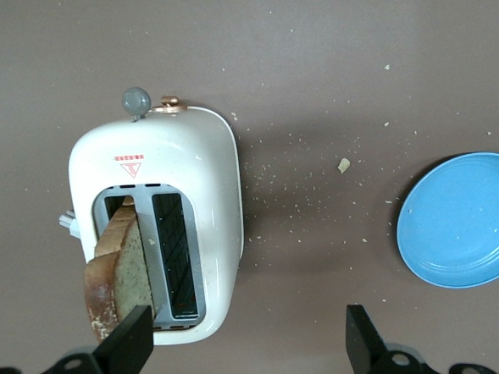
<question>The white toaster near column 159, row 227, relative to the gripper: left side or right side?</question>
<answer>left</answer>
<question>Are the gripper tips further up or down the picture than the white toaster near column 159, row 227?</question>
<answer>down</answer>
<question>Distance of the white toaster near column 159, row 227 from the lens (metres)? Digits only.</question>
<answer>0.295</answer>
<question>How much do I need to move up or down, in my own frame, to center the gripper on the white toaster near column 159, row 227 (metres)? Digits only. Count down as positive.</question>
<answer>-0.015</answer>
